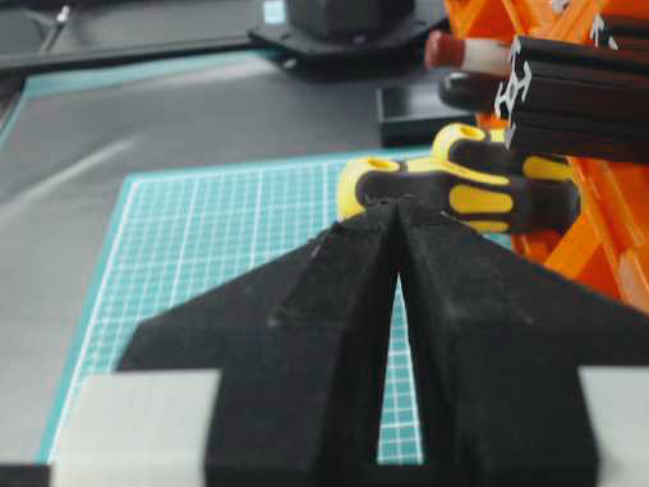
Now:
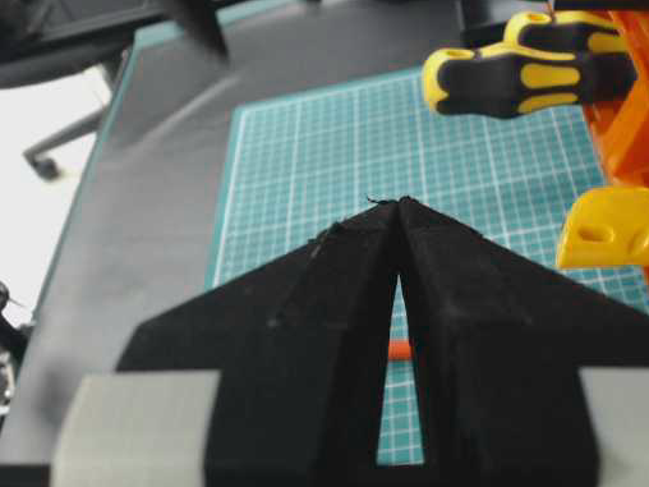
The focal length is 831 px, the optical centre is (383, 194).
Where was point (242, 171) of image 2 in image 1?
[123, 249]
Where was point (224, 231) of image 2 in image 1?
[93, 318]
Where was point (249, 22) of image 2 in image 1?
[155, 83]
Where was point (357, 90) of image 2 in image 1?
[261, 171]
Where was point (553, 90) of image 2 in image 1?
[483, 216]
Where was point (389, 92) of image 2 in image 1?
[296, 178]
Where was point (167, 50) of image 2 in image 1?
[60, 102]
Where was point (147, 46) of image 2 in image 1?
[38, 96]
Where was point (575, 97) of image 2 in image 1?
[505, 226]
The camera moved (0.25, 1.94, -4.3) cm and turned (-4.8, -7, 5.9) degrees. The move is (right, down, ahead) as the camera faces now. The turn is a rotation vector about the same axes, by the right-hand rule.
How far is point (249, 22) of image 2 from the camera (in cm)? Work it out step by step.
In image 1: (155, 83)
Lens distortion: small
Corrected for the turn = (155, 83) rotated by (4.8, 7, -5.9) degrees = (245, 34)
Parallax in y = 34 - 22 = 12 px
Pixels from centre = 34 - 194 = -160 px
Depth = (focal length * move down - pixels from centre * move ahead) / parallax = (831 * 1.94 - (-160) * (-4.3)) / 12 = (1612.14 - 688) / 12 = 924.14 / 12 = 77.0 cm
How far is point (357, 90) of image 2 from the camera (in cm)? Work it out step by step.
In image 1: (261, 171)
Lens distortion: small
Corrected for the turn = (261, 171) rotated by (4.8, 7, -5.9) degrees = (358, 109)
Parallax in y = 109 - 90 = 19 px
Pixels from centre = 109 - 194 = -85 px
Depth = (focal length * move down - pixels from centre * move ahead) / parallax = (831 * 1.94 - (-85) * (-4.3)) / 19 = (1612.14 - 365.5) / 19 = 1246.64 / 19 = 65.6 cm
